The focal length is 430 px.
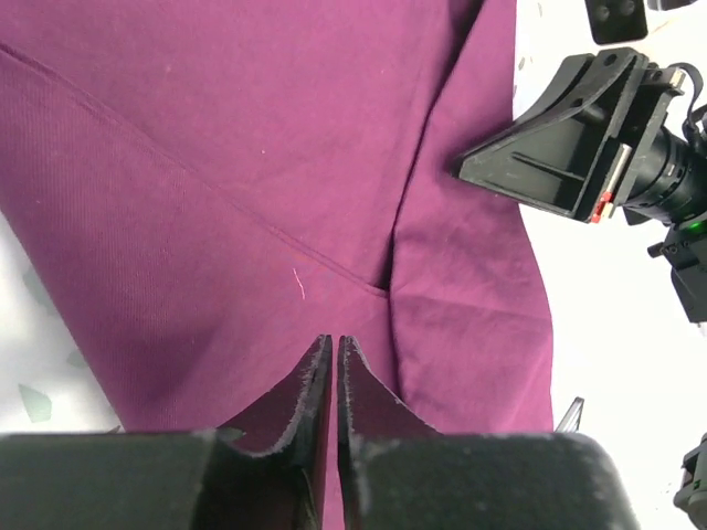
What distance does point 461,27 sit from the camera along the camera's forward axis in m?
0.248

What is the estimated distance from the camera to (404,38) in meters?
0.214

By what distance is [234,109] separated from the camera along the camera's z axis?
153 mm

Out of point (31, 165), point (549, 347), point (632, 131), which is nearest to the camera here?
point (31, 165)

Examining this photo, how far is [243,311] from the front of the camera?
0.547 ft

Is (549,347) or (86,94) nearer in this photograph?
(86,94)

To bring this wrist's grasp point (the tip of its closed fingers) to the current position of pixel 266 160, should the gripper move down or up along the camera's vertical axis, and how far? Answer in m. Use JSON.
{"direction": "up", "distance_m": 0.067}

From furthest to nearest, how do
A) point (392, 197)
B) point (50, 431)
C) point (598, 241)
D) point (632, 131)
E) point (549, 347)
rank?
point (598, 241) → point (549, 347) → point (632, 131) → point (392, 197) → point (50, 431)

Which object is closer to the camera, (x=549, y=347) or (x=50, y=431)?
(x=50, y=431)

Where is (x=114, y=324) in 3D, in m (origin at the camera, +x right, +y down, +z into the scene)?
(-0.076, 0.017, 0.132)

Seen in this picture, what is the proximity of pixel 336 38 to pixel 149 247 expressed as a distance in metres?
0.117

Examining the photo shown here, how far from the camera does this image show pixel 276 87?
0.165 m

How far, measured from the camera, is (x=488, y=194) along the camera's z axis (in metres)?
0.282

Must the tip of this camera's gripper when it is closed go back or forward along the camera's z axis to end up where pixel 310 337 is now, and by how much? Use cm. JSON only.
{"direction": "forward", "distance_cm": 4.9}

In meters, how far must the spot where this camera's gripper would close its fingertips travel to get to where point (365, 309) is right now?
0.078

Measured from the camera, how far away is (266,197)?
0.563ft

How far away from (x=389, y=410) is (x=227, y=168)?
11.0 centimetres

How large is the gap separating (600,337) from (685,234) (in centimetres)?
54.6

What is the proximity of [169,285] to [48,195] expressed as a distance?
0.043 meters

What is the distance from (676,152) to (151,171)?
31.6cm

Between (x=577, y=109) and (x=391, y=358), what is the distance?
17.9 cm

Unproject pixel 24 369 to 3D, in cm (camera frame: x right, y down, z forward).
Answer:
(-9.8, 3.0, 12.5)

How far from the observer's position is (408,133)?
0.234m

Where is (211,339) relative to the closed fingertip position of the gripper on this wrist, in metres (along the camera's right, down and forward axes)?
(-0.047, 0.002, 0.009)

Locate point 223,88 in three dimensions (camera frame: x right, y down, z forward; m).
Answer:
(-0.048, -0.062, 0.149)

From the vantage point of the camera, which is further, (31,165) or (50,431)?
(50,431)

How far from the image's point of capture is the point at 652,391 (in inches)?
30.47
